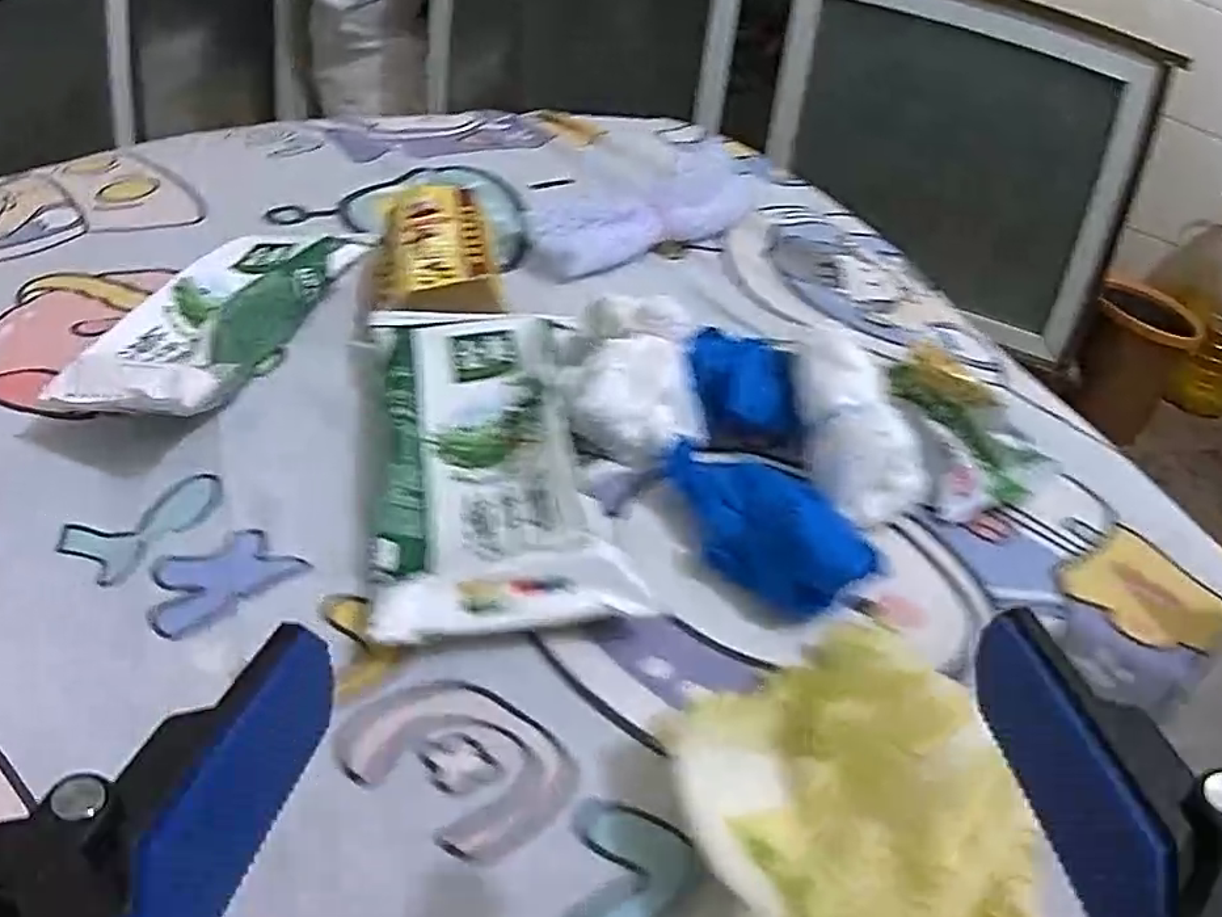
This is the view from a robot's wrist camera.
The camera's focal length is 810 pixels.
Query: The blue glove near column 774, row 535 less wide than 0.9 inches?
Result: no
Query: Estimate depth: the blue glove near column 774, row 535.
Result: 10.3 inches
